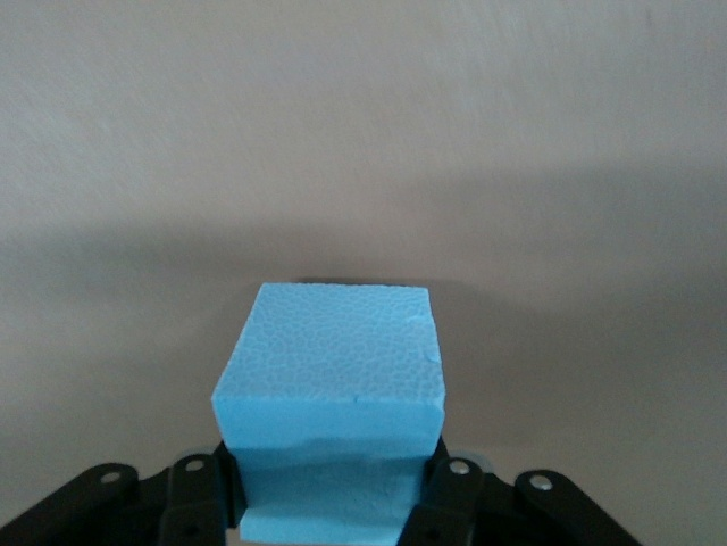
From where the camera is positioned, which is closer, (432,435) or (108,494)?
(108,494)

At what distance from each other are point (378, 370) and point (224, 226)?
8.0 cm

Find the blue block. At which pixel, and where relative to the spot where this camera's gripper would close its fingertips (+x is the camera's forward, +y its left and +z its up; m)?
(329,375), offset (-0.043, 0.000, 0.035)

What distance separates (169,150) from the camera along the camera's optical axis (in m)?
0.15

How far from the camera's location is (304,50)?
0.473ft

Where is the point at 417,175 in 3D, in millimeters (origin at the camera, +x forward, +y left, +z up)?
(156, -18, 36)

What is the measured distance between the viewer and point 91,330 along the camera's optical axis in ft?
0.56

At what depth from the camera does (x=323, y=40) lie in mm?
143

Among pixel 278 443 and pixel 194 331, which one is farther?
pixel 194 331

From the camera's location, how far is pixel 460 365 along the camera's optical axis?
180mm

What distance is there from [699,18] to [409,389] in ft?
0.50

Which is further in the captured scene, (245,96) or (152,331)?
(152,331)

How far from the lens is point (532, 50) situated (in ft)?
0.47

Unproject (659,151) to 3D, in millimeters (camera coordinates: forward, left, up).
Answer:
(155, -104, 45)

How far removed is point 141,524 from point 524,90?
16.8 cm

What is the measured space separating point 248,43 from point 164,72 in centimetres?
3.0

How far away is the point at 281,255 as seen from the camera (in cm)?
16.4

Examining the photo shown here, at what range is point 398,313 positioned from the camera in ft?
0.47
